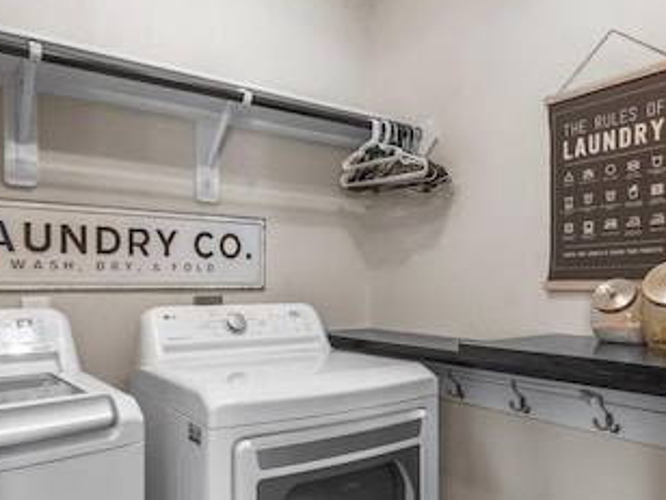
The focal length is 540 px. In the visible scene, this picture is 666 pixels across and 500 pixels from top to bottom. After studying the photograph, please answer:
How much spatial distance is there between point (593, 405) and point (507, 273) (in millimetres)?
505

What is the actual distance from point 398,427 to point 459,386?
1.86 ft

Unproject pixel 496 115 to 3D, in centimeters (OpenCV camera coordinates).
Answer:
(57, -47, 196)

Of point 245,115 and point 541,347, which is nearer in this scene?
point 541,347

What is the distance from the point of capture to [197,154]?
2.03 metres

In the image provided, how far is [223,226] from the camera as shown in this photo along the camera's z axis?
2.06 meters

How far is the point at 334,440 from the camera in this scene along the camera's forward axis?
1.32 meters

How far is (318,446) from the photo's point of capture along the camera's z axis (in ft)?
4.25

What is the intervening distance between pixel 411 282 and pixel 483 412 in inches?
23.7

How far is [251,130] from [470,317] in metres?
1.11

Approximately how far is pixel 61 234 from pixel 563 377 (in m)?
1.54

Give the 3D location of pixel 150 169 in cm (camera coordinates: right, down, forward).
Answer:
(-66, -28, 193)

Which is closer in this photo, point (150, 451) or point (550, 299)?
point (150, 451)

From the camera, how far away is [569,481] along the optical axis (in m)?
1.63

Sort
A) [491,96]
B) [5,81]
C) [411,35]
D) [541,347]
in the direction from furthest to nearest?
[411,35] > [491,96] > [5,81] > [541,347]

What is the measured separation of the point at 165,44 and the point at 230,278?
885 millimetres

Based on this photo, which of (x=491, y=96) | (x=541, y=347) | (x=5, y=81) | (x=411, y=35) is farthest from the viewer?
(x=411, y=35)

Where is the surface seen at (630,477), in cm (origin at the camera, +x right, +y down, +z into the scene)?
(83, 64, 150)

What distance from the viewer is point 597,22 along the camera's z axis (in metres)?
1.68

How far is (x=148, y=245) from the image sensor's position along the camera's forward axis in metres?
1.89

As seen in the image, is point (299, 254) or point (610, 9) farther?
point (299, 254)

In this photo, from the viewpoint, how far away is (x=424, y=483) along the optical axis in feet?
5.01

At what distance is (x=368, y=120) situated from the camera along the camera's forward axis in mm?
2104
